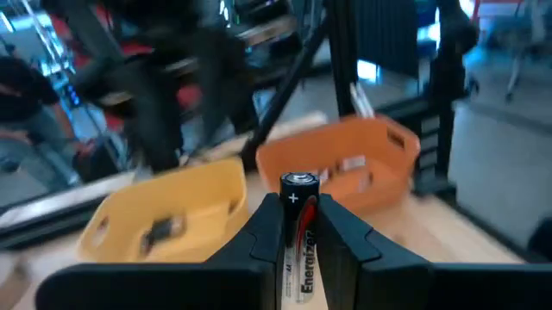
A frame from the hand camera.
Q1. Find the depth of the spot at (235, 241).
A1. ~6.7 cm

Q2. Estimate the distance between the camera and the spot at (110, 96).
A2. ~22.4 cm

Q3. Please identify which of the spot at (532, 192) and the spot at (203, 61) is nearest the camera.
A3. the spot at (203, 61)

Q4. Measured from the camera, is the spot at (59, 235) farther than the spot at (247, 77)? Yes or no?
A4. yes

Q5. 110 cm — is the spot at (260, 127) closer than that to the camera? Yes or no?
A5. yes

